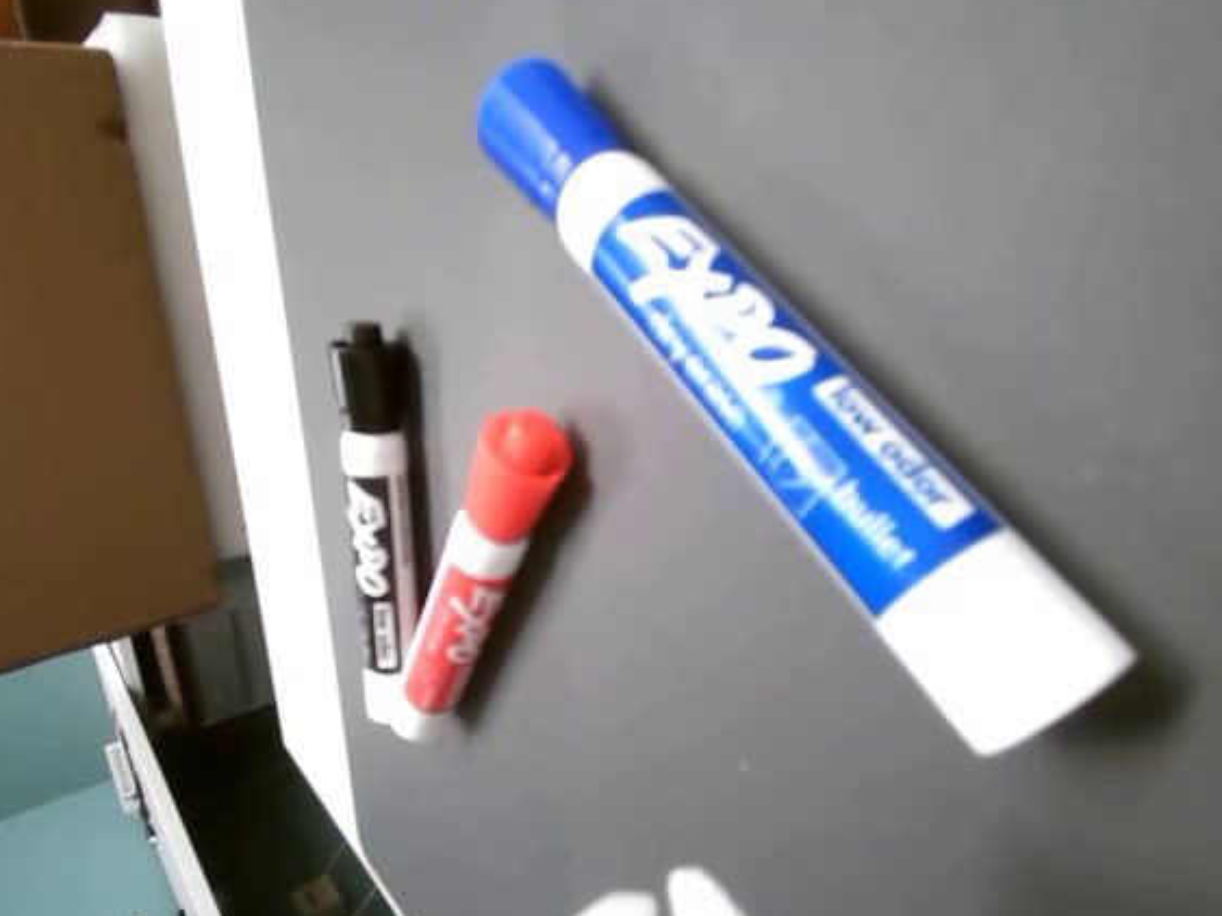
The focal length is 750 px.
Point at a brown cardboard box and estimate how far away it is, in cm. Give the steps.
Location: (42, 359)
Endpoints: (70, 46), (70, 650)
Size in the image = 650 - 46 = 604 px
True size ≈ 44.8 cm
Distance = focal length * true size / size in the image = 750 * 44.8 / 604 = 55.6 cm
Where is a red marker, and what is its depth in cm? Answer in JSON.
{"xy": [482, 571], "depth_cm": 17.2}
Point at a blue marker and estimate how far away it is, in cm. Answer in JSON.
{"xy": [791, 402], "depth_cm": 9.2}
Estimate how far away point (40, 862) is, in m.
2.652
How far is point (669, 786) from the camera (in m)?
0.156
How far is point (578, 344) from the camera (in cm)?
14.7
